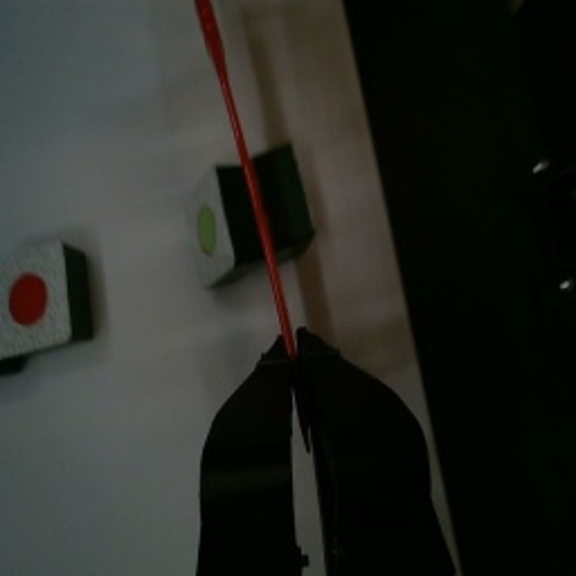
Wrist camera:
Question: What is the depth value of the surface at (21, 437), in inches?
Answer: 7.2 inches

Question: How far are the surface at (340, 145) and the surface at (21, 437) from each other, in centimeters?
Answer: 21.4 centimeters

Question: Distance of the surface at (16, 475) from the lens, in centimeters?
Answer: 18.1 centimeters

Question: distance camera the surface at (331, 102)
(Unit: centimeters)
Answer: 21.0 centimeters

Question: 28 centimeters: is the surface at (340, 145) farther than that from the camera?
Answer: No

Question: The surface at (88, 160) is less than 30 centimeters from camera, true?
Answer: Yes

